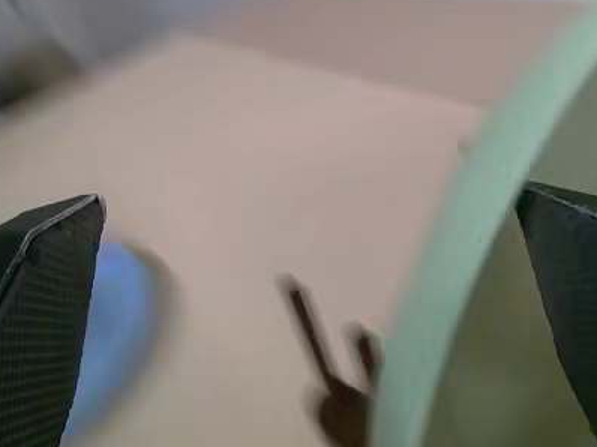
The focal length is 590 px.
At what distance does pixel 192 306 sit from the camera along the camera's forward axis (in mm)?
362

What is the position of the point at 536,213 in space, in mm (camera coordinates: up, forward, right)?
(2, 94, 37)

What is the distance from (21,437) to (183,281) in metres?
0.320

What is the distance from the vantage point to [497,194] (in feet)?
0.309

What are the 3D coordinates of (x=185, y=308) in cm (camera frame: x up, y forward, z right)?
(-5.1, 36.3, -6.9)

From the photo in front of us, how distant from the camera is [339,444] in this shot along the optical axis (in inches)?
9.91

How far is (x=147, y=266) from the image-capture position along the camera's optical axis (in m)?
0.407

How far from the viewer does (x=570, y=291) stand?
3.45 inches

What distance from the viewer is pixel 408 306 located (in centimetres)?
9.4

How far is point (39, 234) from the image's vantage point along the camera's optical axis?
7.5 cm

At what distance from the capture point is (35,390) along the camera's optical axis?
0.234ft

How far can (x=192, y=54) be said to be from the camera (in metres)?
0.767

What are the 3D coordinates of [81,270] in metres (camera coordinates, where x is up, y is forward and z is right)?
(-0.007, 0.089, -0.033)
